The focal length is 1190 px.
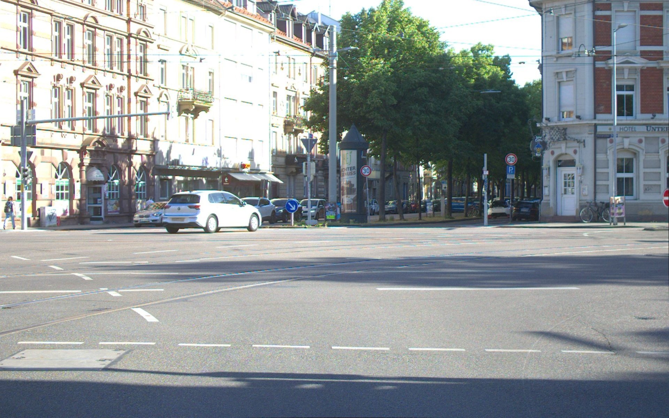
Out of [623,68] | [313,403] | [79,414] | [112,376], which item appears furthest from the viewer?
[623,68]

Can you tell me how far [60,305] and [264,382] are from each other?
5951mm

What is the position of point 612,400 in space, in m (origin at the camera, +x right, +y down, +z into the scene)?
(2.02, 1.40, 8.59)

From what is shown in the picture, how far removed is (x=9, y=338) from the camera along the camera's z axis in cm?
1130

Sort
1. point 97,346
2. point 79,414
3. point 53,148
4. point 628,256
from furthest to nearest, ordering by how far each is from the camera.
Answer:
1. point 53,148
2. point 628,256
3. point 97,346
4. point 79,414

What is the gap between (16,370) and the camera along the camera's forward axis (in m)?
9.23

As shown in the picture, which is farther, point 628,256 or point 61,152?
point 61,152

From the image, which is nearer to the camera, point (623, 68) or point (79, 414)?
point (79, 414)

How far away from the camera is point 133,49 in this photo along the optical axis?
73013 millimetres

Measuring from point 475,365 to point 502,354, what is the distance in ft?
2.22

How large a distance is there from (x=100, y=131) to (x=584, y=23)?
2806 centimetres

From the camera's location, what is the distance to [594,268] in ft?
70.6

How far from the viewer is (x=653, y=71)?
5747 cm

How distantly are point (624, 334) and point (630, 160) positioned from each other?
4738 cm

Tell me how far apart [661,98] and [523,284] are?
4213 cm

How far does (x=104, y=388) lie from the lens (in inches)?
337

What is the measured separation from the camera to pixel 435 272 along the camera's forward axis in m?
20.2

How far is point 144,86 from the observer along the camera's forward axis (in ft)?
242

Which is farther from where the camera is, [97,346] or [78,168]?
[78,168]

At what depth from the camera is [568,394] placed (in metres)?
8.78

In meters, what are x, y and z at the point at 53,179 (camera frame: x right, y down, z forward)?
(-14.76, -1.34, 63.18)

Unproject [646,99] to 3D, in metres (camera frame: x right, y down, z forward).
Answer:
(15.19, -5.07, 57.63)

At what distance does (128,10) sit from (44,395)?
65891mm
